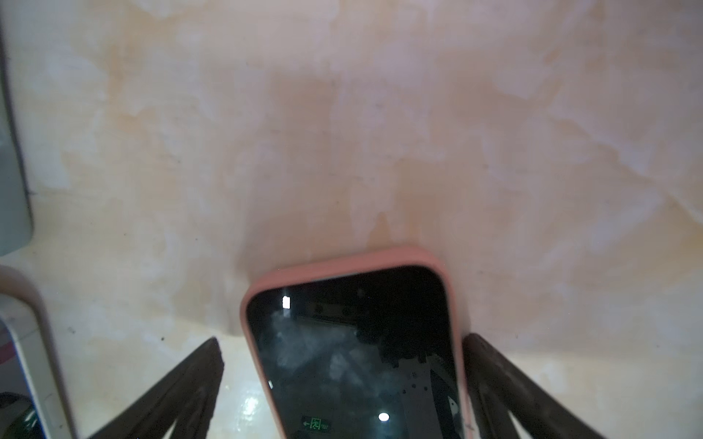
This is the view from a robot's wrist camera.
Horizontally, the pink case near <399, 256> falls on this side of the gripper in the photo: right
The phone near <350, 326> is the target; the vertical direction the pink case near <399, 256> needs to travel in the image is down.
